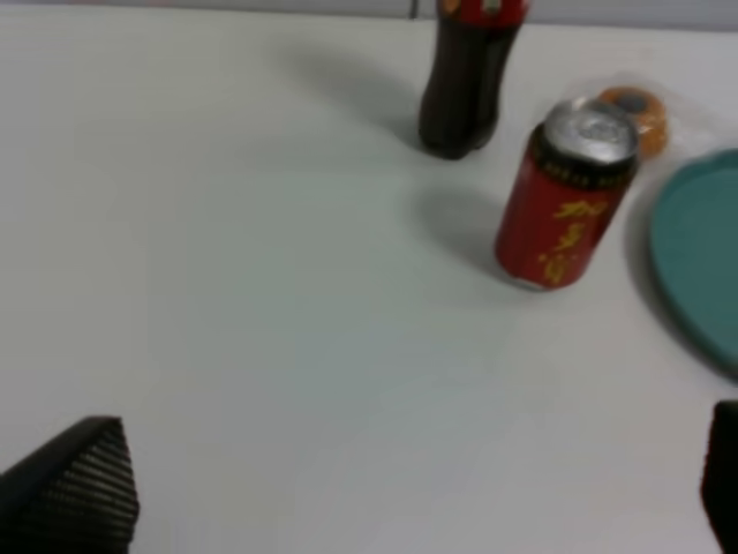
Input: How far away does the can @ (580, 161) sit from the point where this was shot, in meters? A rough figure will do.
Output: 0.38 meters
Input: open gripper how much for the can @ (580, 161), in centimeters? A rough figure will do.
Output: 6 centimeters
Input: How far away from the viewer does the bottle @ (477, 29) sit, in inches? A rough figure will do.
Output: 17 inches
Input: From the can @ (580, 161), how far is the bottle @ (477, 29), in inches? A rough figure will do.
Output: 4 inches
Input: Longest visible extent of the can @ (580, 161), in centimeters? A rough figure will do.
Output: 12 centimeters
